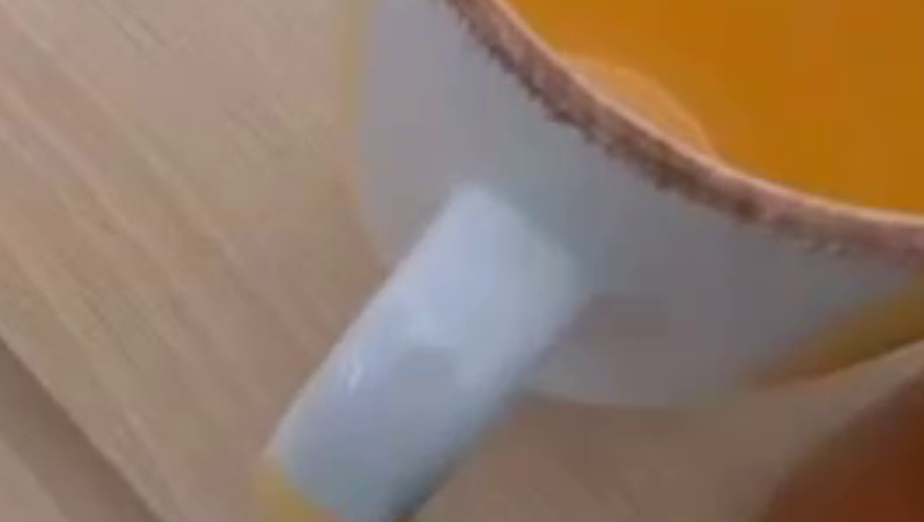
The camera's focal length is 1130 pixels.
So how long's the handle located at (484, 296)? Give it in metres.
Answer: 0.035 m.
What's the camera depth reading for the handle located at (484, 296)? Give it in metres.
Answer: 0.103 m.
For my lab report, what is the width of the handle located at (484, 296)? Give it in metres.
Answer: 0.016 m.
